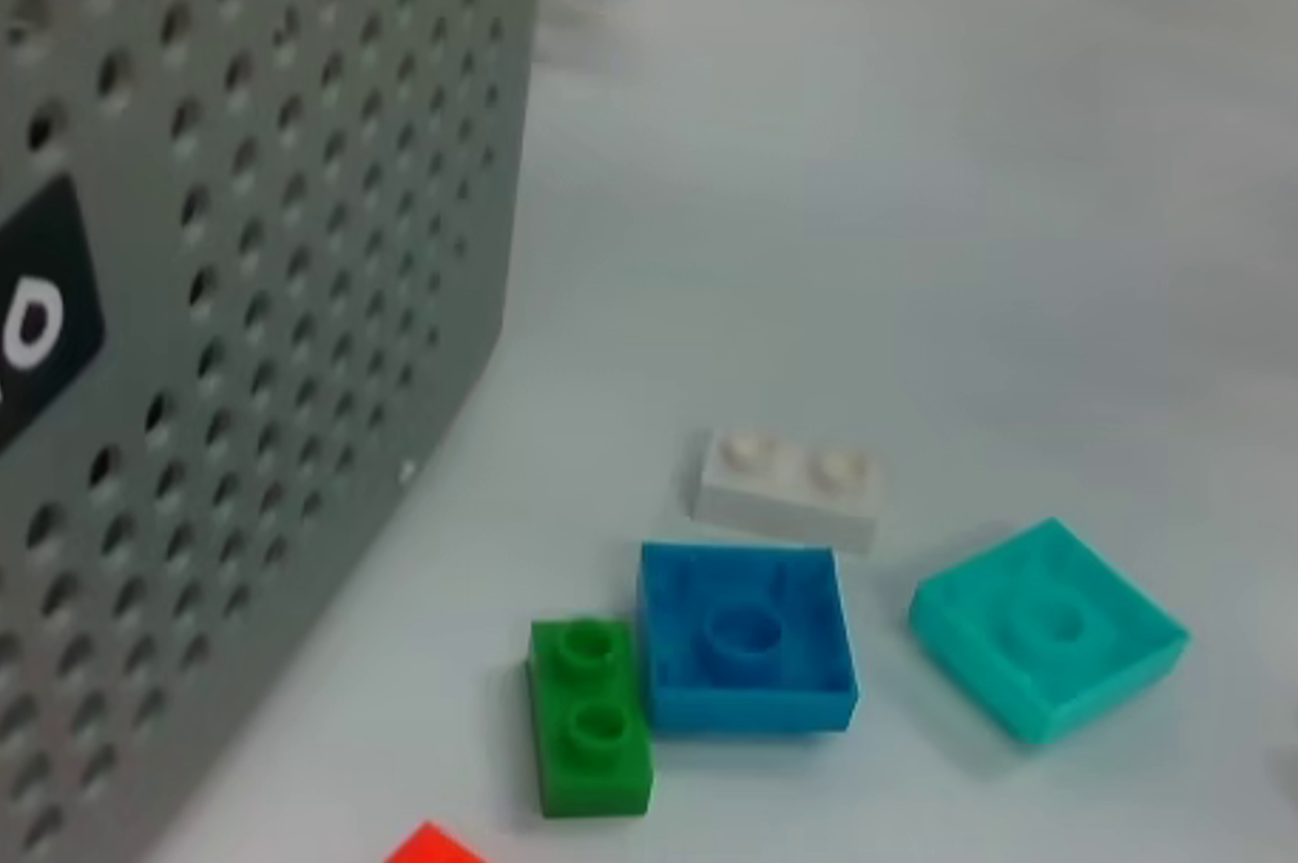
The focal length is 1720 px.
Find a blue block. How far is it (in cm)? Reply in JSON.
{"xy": [1049, 637], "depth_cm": 27.7}
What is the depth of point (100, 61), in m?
0.156
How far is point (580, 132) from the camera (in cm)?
37.5
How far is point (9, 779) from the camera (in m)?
0.187
